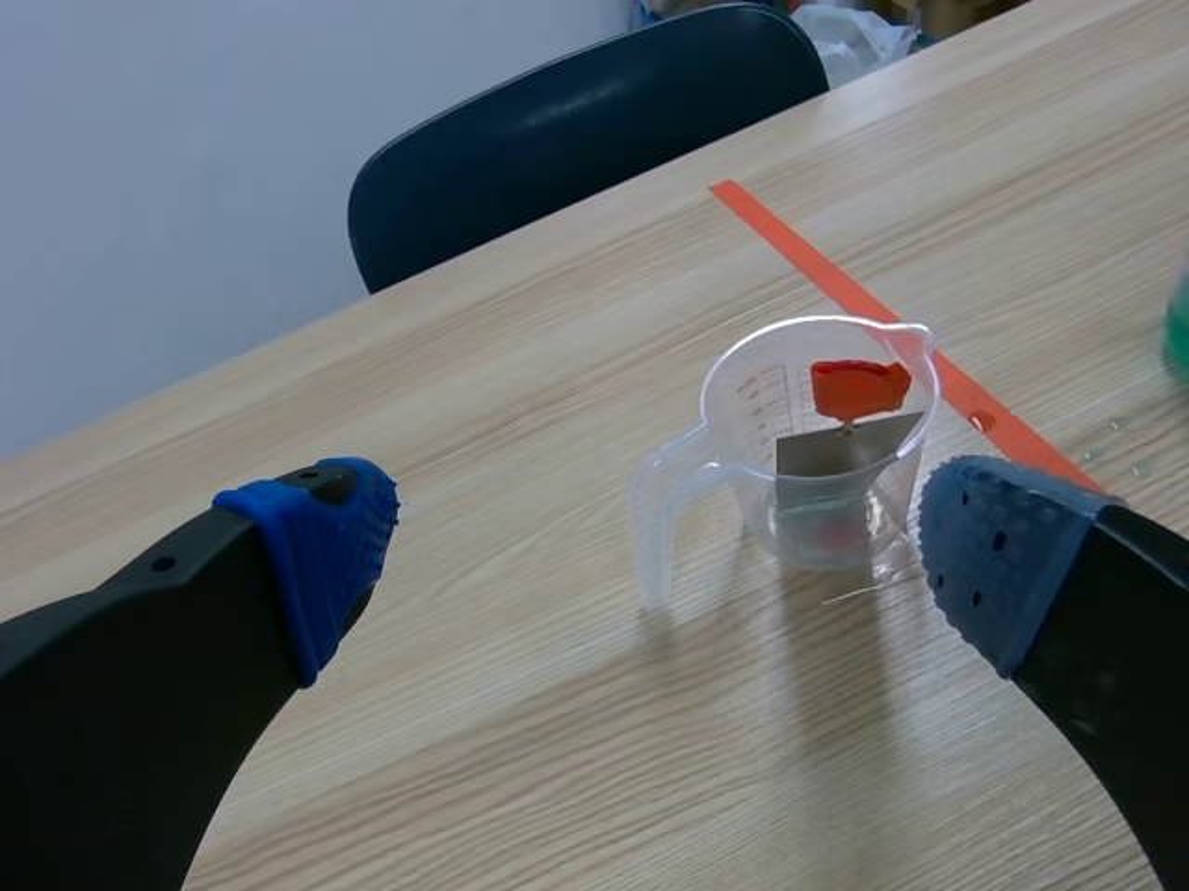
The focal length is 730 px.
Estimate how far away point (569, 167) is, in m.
0.64
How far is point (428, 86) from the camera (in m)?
1.15
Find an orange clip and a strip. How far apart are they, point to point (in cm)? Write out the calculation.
Orange clip: pixel (851, 388), depth ≈ 17.4 cm
Strip: pixel (1013, 437), depth ≈ 35.5 cm
Gap in the image plane ≈ 14.2 cm
Depth gap = 35.5 − 17.4 = 18.1 cm
Distance = √(gap in the image plane² + depth gap²) = √(14.2² + 18.1²) = 23.0 cm
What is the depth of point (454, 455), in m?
0.45
